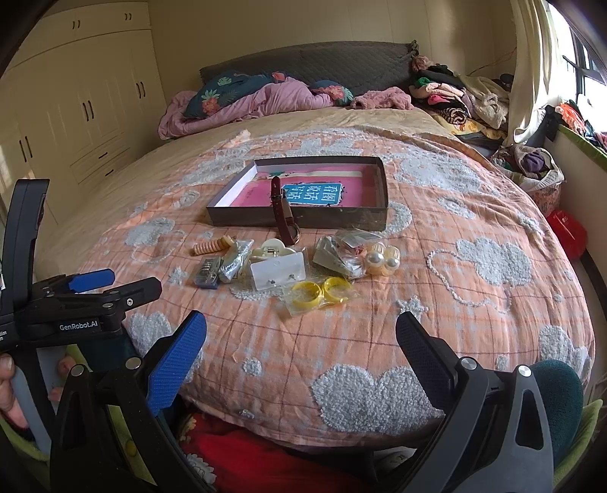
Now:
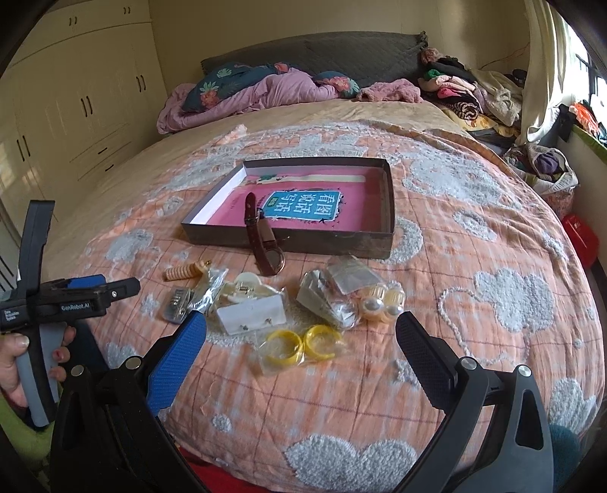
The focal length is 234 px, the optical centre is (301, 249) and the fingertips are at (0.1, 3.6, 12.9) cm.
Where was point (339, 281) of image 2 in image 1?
[347, 241]
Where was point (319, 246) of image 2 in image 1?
[328, 222]
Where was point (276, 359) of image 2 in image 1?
[301, 302]
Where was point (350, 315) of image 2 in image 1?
[358, 267]
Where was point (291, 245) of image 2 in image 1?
[305, 222]
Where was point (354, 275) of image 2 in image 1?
[359, 235]
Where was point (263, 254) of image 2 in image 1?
[285, 225]
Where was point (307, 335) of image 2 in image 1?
[324, 283]
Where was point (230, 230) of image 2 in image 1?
[252, 210]
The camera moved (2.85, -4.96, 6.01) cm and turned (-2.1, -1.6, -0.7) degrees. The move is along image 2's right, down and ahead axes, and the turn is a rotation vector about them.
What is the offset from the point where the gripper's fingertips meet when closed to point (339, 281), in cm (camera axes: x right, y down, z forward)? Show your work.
Same point in image 1: (347, 241)
Lens distortion: small
Without the rotation = (347, 241) rotated by (2.1, 1.6, 0.7) degrees = (354, 233)
Shift in y = 233 − 281 = -48 px
Pixels from centre = 233 − 249 = -16 px
Depth = (focal length × move down − pixels from centre × move ahead) ÷ shift = (234 × (-4.96) − (-16) × 6.01) ÷ (-48) = (-1160.64 − (-96.16)) ÷ (-48) = -1064.48 ÷ (-48) = 22.2 cm
Right of the camera = (x − centre x) × depth ÷ focal length = (339 − 301) × 22.2 ÷ 234 = 3.6 cm
Down from the camera = (y − centre y) × depth ÷ focal length = (281 − 249) × 22.2 ÷ 234 = 3.0 cm
Offset = (right, down, depth) − fingertips = (3.6, 3.0, 22.2) − (0.1, 3.6, 12.9) = (3.5, -0.6, 9.3) cm
Would the fingertips close on that exact spot? no
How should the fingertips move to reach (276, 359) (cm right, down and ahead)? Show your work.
Same point in image 1: (301, 302)
Lens distortion: too large to triangulate
Estimated depth ≈ 19.2 cm
Right of the camera ≈ -2.2 cm
Down from the camera ≈ 9.9 cm
Offset = (right, down, depth) − fingertips = (-2.2, 9.9, 19.2) − (0.1, 3.6, 12.9) = (-2.3, 6.3, 6.3) cm
Would the fingertips close on that exact spot? no
